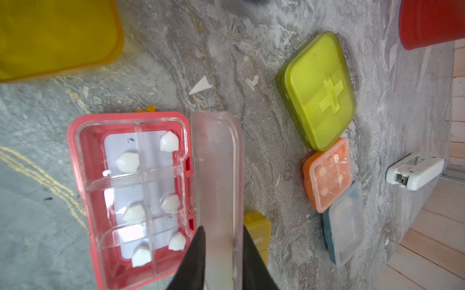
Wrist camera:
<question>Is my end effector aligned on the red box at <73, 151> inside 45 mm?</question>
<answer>No.</answer>
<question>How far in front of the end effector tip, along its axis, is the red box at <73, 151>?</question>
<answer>1.2 cm.</answer>
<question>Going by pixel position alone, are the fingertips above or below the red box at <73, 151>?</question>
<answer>Below.</answer>
